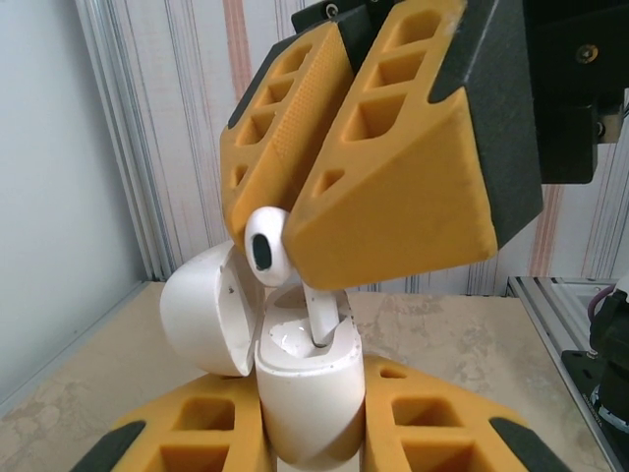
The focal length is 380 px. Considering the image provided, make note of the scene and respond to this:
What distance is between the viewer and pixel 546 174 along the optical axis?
11.0 centimetres

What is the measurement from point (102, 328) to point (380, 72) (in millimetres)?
717

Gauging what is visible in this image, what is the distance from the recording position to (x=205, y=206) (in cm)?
78.5

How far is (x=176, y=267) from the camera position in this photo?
0.858m

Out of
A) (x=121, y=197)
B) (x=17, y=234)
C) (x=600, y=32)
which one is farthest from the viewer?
(x=121, y=197)

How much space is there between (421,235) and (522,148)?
3.2 cm

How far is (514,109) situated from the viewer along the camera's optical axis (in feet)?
0.244

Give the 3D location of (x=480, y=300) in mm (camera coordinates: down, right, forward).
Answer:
(114, 290, 653)

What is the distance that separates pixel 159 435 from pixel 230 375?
0.016m

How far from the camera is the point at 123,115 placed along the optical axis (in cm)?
72.9

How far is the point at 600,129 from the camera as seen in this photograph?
4.08 inches

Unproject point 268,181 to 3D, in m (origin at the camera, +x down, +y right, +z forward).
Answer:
(-0.011, -0.009, 0.085)

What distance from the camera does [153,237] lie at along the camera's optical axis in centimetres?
82.8

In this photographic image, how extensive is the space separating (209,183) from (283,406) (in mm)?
737

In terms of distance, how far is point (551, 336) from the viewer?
55.4 cm

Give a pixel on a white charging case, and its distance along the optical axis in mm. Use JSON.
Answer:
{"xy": [310, 393], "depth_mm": 63}

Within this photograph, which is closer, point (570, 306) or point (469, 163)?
point (469, 163)

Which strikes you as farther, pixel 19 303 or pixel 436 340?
pixel 19 303
